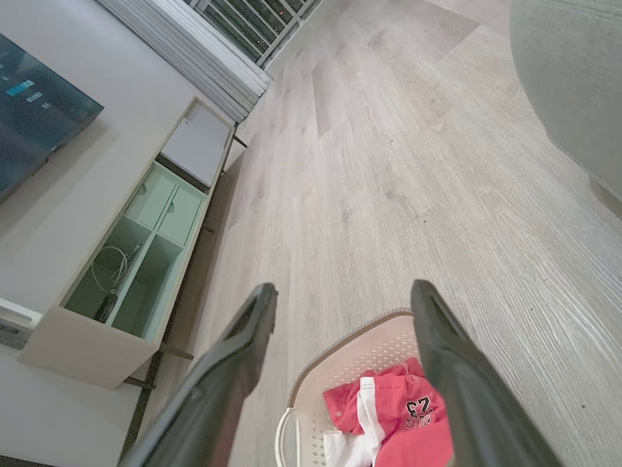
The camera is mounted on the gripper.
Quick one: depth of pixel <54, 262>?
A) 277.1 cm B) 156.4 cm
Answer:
B) 156.4 cm
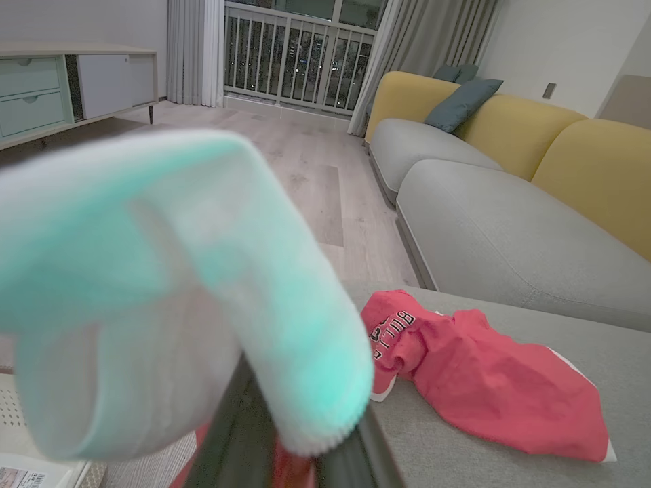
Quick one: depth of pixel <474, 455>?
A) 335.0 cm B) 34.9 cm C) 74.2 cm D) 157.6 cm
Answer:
B) 34.9 cm
